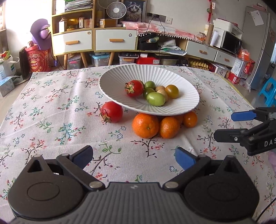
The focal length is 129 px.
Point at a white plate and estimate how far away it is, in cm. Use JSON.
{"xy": [113, 86], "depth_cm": 26.0}
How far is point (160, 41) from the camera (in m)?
1.095
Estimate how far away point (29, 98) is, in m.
0.250
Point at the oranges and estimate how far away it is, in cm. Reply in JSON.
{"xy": [146, 125], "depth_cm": 18.8}
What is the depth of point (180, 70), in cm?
43.5
